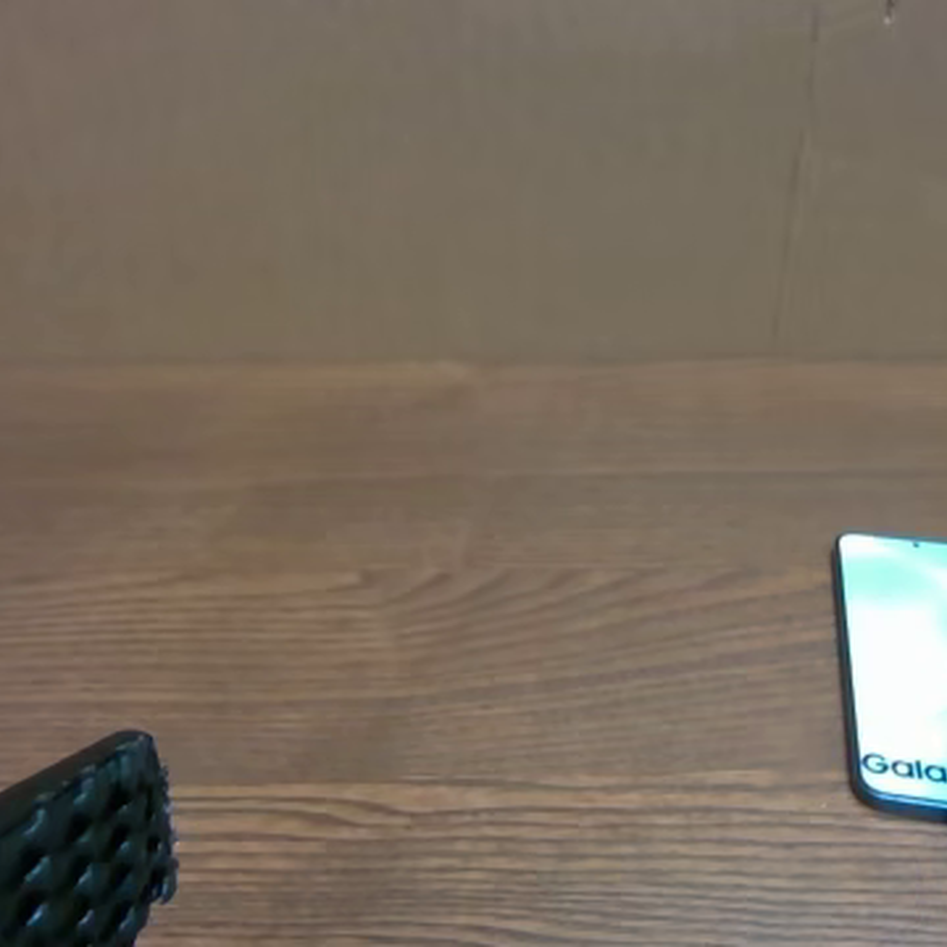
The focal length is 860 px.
right of the claw: the phone at (943, 682)?
[1] Yes
[2] No
-> 1
Quick check: fingertips to the phone at (943, 682), along the approach axis, how far?
[1] 19.0 cm
[2] 10.5 cm
-> 1
